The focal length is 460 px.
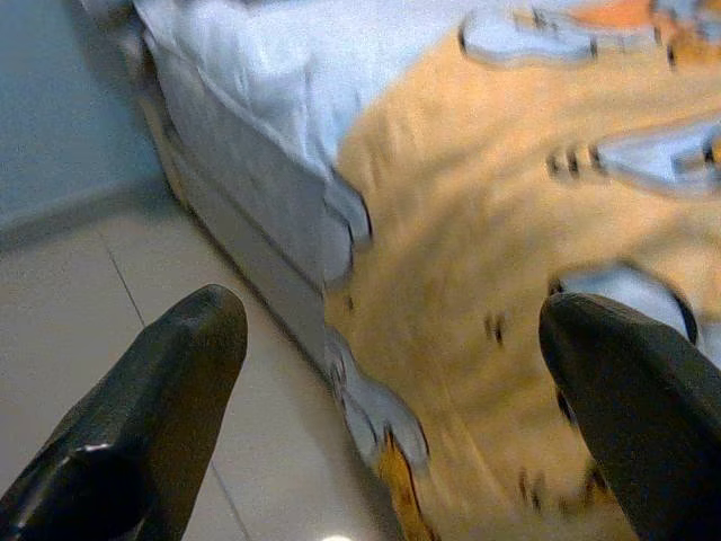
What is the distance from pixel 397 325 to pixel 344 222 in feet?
0.374

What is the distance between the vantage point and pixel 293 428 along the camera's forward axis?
2.585ft

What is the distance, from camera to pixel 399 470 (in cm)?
47.5

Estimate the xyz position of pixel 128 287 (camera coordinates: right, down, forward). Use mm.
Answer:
(-522, 48, 1032)

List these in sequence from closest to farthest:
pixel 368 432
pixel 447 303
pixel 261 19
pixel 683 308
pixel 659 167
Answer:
1. pixel 683 308
2. pixel 659 167
3. pixel 447 303
4. pixel 368 432
5. pixel 261 19

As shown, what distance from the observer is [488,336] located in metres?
0.330

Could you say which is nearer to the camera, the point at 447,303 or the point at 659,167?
the point at 659,167

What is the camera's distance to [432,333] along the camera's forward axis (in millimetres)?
376

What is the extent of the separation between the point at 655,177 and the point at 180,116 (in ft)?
2.856

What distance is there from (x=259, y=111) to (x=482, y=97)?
0.311m

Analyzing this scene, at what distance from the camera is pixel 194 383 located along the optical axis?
0.240 ft

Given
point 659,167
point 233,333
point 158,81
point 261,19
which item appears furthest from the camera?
point 158,81

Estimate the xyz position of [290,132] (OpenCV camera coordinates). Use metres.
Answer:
(-0.081, -0.156, 0.532)

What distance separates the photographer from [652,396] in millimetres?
68

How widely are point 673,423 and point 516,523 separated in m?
0.303

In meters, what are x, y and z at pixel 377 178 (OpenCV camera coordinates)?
(0.015, -0.076, 0.396)

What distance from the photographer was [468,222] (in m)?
0.334

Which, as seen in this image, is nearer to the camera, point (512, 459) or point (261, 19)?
point (512, 459)

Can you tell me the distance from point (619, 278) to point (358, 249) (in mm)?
221

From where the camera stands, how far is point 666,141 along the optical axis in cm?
31.7

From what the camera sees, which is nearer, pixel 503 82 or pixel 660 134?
pixel 660 134

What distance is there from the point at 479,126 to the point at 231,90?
41.0 cm

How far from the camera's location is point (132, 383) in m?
0.064
